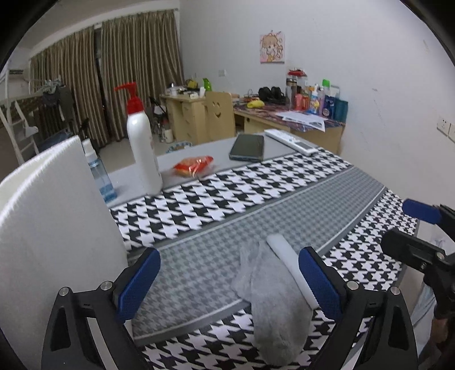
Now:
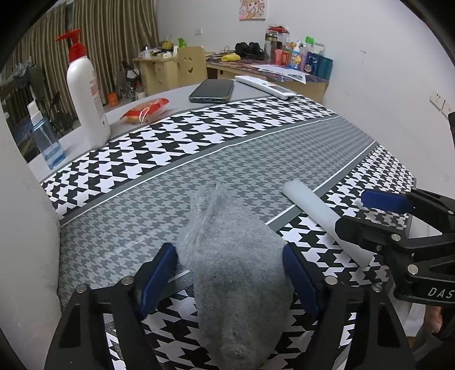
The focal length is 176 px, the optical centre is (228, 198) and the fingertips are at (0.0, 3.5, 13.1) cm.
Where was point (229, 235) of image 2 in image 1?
[271, 277]
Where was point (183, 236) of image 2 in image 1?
[240, 277]
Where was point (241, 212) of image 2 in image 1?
[276, 262]
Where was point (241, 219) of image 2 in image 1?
[277, 266]
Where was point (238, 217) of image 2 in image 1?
[275, 265]
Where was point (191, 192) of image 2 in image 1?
[244, 243]
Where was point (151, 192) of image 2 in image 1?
[212, 242]
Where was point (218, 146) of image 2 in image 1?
[260, 206]
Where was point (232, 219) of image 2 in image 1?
[271, 266]
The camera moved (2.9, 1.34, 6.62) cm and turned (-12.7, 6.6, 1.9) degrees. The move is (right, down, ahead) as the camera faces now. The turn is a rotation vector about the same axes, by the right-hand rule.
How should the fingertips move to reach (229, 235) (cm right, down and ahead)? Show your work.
In image 1: (271, 277)
Lens distortion: too large to triangulate
Depth by eye ≈ 11.7 cm
Right of the camera = (x − centre x) × depth / focal length = (229 − 228) × 11.7 / 176 = 0.1 cm
Down from the camera = (y − centre y) × depth / focal length = (235 − 198) × 11.7 / 176 = 2.5 cm
From the fingertips = (right, down, depth) − fingertips = (0.1, 2.5, 11.7) − (0.0, 3.5, 13.1) = (0.1, -1.0, -1.4) cm
Is that point where the fingertips would close? maybe
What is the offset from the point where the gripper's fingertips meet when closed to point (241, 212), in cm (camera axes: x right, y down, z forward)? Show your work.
In image 1: (276, 262)
Lens distortion: too large to triangulate
Depth by eye ≈ 13.3 cm
Right of the camera = (x − centre x) × depth / focal length = (241 − 228) × 13.3 / 176 = 1.0 cm
Down from the camera = (y − centre y) × depth / focal length = (212 − 198) × 13.3 / 176 = 1.1 cm
From the fingertips = (right, down, depth) − fingertips = (1.0, 1.1, 13.3) − (0.0, 3.5, 13.1) = (1.0, -2.4, 0.2) cm
Is that point where the fingertips would close? no
